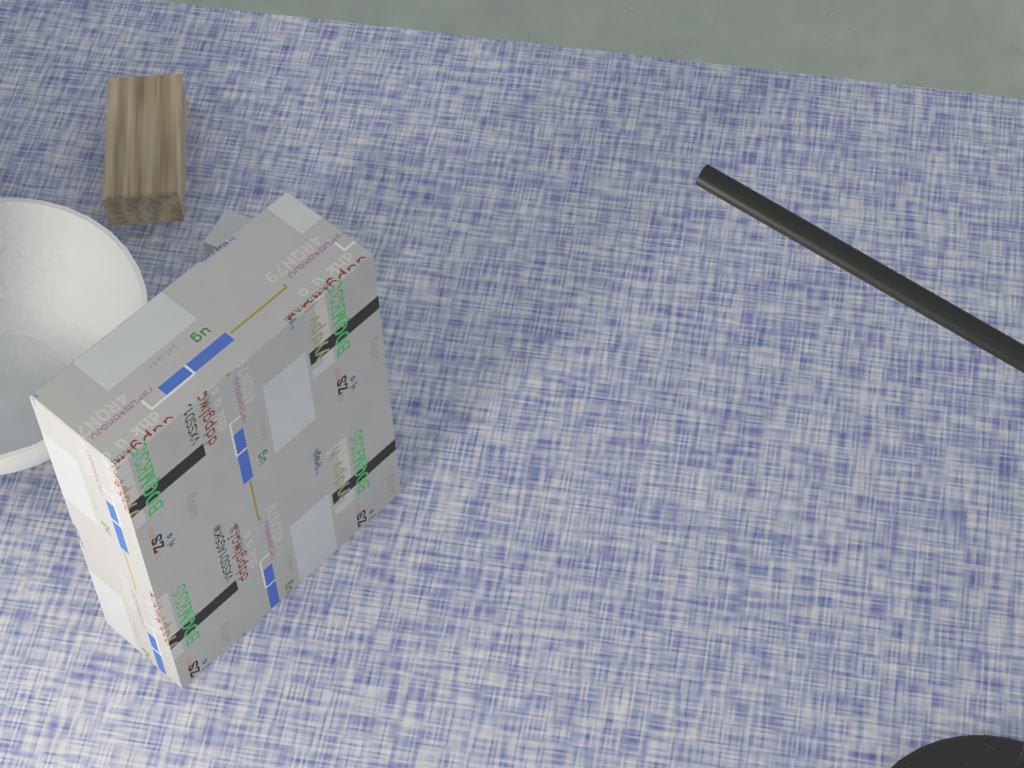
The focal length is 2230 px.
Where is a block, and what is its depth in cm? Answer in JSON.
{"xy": [145, 150], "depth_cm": 136.3}
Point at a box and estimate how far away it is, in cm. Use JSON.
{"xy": [227, 436], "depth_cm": 106.5}
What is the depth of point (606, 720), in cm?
116.0
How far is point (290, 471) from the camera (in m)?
1.13
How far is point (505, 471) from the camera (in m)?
1.25
